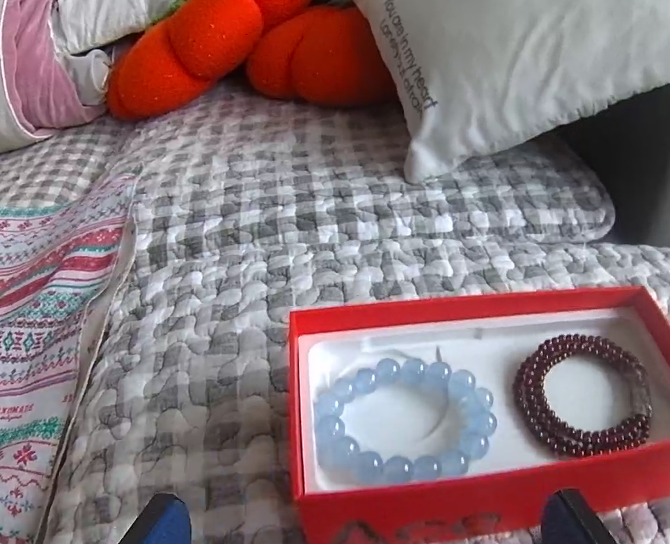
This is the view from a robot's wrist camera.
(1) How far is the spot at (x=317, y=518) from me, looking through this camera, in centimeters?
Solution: 16.8
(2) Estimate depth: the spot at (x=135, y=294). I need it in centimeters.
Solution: 34.9
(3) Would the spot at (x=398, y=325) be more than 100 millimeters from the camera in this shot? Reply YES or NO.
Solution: YES.
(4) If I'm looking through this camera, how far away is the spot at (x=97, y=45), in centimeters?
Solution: 71.3
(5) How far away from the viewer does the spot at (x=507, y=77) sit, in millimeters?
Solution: 390
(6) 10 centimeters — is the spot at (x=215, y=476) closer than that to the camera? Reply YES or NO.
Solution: NO.
